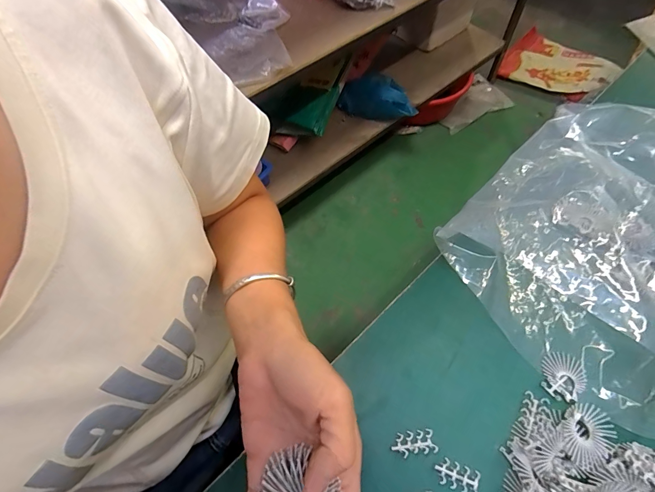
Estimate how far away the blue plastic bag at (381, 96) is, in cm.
124.2
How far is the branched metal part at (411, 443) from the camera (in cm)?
31.2
